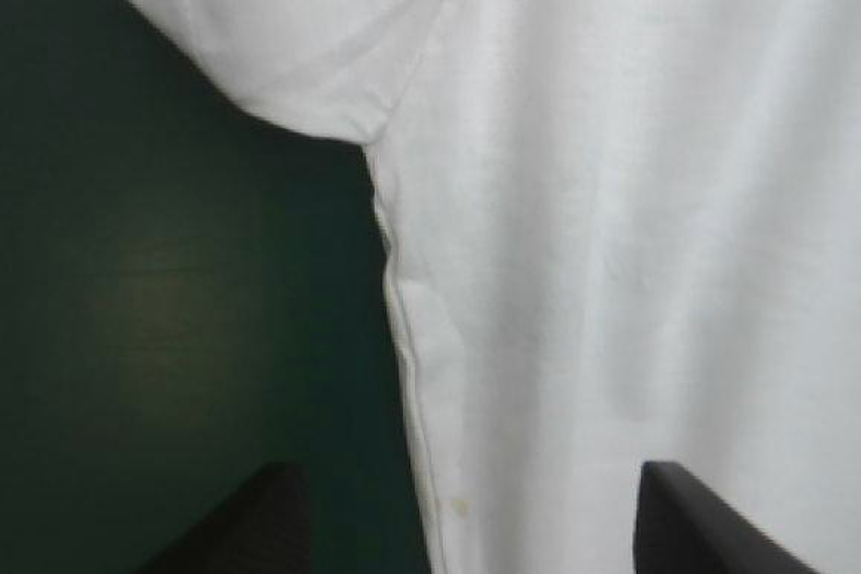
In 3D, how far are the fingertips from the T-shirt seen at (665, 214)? 3.9 in
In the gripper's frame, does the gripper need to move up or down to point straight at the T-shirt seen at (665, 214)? up
